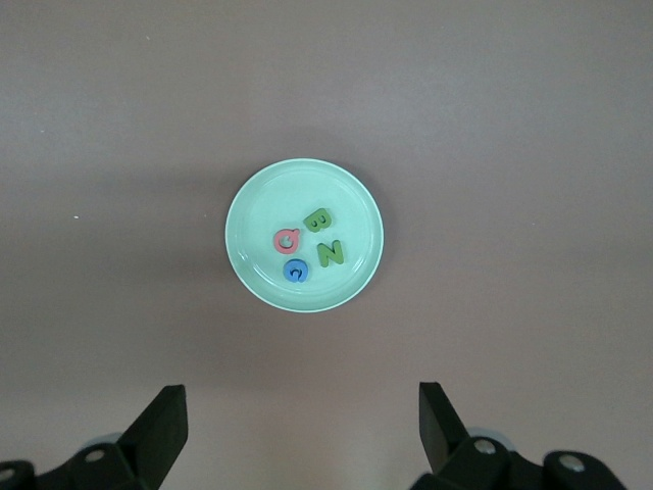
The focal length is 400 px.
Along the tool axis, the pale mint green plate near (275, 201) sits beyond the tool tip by 34.9 cm.
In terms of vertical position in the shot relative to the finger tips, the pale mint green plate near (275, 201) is further up.
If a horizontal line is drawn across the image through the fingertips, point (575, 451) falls below it.
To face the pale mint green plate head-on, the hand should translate 5.3 cm left and 7.7 cm up.
